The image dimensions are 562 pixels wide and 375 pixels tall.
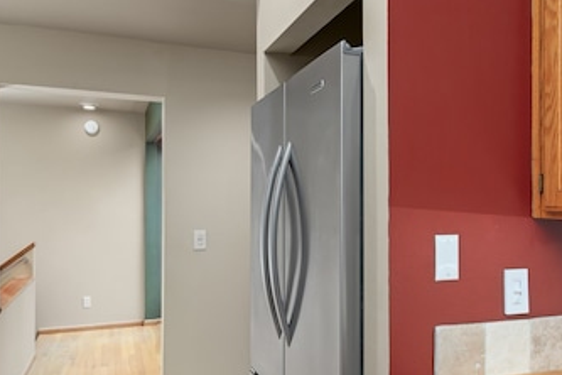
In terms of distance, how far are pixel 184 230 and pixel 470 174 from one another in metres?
2.43

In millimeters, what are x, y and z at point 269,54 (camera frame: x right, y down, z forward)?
(-51, -621, 2333)

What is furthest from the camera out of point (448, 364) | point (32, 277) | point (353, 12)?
point (32, 277)

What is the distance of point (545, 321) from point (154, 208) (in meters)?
4.88

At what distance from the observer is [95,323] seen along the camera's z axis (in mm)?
5496

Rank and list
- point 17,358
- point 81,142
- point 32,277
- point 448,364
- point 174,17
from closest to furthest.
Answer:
point 448,364
point 174,17
point 17,358
point 32,277
point 81,142

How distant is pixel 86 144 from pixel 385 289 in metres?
4.99

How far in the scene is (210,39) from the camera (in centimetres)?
337

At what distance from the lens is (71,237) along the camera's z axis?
5.48 meters

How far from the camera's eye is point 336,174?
4.52 feet

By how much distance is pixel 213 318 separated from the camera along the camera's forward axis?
3452 millimetres

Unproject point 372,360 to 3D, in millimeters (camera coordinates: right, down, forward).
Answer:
(246, 464, 1304)

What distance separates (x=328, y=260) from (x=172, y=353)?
229 centimetres

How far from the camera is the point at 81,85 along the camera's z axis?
130 inches

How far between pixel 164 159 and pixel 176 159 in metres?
0.08

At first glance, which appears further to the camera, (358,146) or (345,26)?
(345,26)

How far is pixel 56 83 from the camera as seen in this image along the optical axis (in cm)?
327

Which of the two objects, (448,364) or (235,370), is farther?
(235,370)

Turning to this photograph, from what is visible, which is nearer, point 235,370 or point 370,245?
point 370,245

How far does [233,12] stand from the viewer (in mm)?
2907

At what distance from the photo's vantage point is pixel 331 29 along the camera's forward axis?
2389 mm

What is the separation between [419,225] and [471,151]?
261 mm

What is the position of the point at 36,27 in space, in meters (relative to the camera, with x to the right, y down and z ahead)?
(-1.55, -1.01, 3.24)
